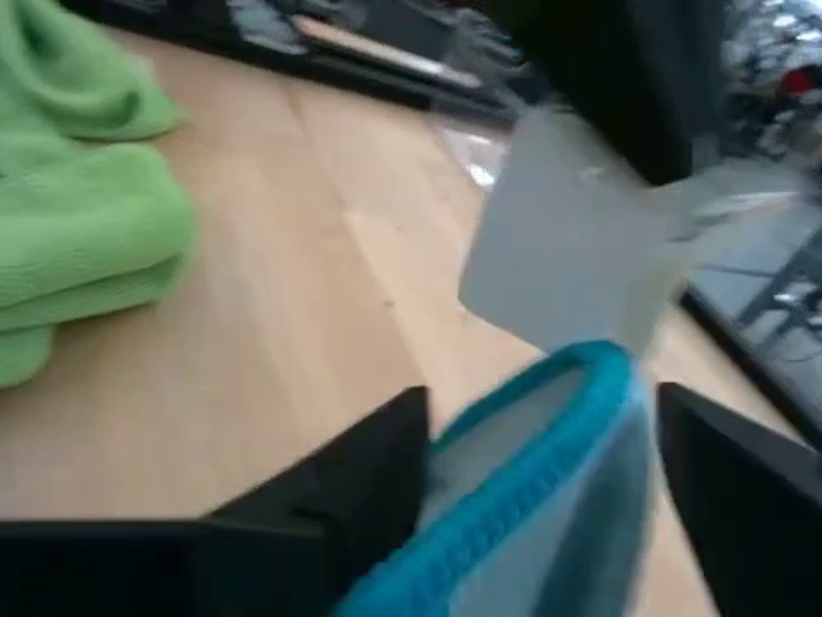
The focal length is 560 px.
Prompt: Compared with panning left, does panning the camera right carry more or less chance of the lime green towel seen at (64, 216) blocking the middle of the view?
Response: Less

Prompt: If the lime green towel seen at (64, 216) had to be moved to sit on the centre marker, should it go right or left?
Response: Right

